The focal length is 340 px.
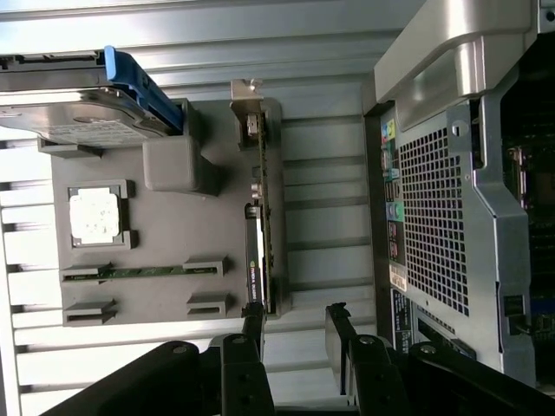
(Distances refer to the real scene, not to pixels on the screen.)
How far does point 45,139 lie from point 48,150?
0.01m

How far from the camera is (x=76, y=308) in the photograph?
12.15 inches

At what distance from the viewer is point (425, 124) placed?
229mm

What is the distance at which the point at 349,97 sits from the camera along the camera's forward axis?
328mm

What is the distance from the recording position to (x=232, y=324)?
0.34m

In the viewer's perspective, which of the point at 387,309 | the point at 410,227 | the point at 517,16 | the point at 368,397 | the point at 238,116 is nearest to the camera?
the point at 368,397

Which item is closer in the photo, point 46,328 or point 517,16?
point 517,16

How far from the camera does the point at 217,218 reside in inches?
12.83

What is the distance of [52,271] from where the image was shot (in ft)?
1.09

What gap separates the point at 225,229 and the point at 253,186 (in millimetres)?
86

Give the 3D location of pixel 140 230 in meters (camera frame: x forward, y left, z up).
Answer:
(0.325, 0.129, -0.018)

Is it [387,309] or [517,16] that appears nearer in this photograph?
[517,16]

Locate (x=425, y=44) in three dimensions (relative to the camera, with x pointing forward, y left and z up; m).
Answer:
(0.188, -0.083, 0.093)

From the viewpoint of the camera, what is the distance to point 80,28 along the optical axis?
12.79 inches

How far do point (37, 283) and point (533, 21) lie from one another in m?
0.43

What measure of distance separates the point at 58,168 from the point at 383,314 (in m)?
0.34

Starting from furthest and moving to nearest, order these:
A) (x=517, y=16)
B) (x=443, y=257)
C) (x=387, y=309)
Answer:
1. (x=387, y=309)
2. (x=443, y=257)
3. (x=517, y=16)

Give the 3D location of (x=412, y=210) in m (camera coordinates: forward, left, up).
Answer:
(0.261, -0.104, 0.002)

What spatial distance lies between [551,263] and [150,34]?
43.5 cm

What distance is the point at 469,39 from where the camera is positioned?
0.545 ft

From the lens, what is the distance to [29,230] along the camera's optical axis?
0.33 m

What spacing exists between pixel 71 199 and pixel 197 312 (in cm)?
15.4

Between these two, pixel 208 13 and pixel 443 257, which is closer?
pixel 443 257
